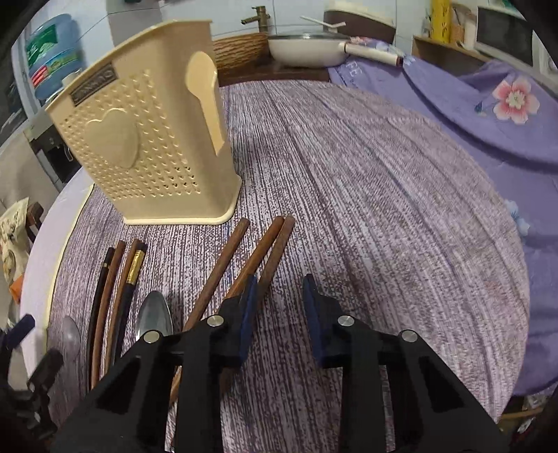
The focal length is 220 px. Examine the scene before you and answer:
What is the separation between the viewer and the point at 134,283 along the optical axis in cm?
14.5

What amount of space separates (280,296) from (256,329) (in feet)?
0.089

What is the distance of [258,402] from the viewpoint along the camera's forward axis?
9.2 cm

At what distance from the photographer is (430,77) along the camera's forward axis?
1.280 feet

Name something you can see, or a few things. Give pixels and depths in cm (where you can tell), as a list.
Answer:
- pan (307, 49): 47.5 cm
- flowered purple cloth (488, 115)

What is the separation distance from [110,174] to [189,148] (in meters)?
0.090

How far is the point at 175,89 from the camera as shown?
8.8 cm

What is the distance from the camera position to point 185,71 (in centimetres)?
8.5

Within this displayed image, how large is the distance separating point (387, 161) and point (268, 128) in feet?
0.534

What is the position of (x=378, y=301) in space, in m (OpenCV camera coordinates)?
(0.065, 0.050, 0.123)

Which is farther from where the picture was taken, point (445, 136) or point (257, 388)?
point (445, 136)

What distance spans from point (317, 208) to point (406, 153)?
0.150m

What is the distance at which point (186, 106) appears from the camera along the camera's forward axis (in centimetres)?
9.9

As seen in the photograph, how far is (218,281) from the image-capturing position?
0.144 metres

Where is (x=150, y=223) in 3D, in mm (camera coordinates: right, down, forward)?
(-125, -2, 184)

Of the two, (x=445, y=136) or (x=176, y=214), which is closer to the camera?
(x=176, y=214)

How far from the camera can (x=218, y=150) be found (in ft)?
0.484

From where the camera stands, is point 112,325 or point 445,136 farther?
point 445,136
